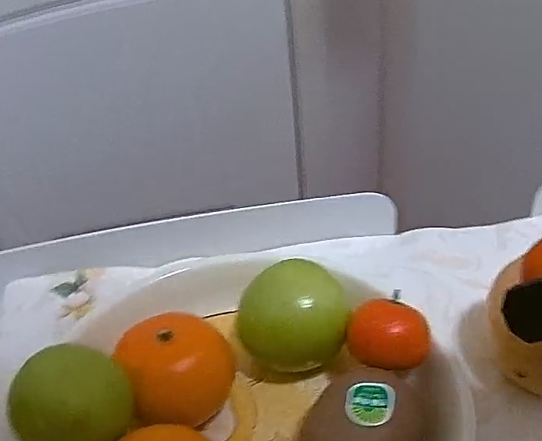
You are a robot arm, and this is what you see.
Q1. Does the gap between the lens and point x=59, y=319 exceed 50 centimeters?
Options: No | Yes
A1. No

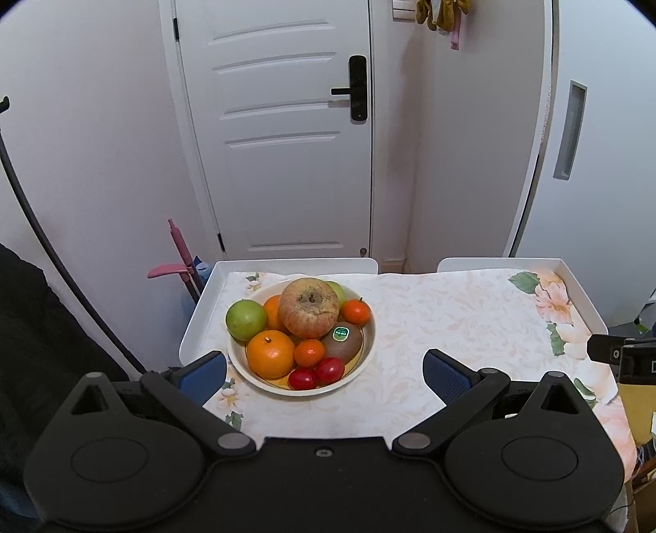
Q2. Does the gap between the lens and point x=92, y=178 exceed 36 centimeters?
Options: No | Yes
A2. Yes

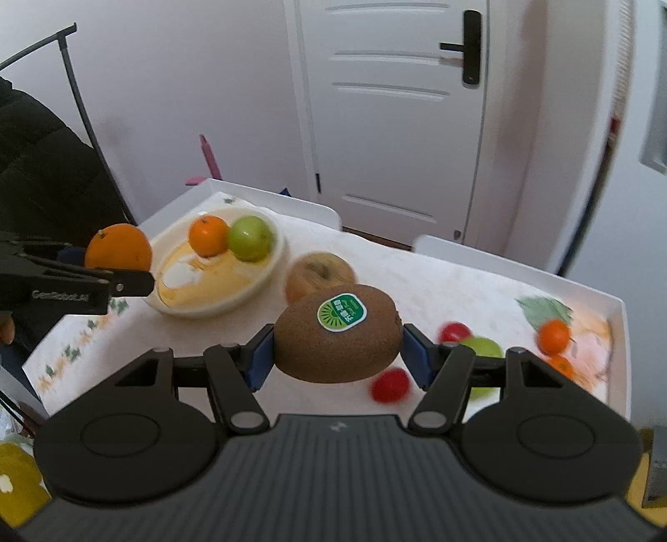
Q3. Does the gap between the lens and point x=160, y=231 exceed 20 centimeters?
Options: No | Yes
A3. Yes

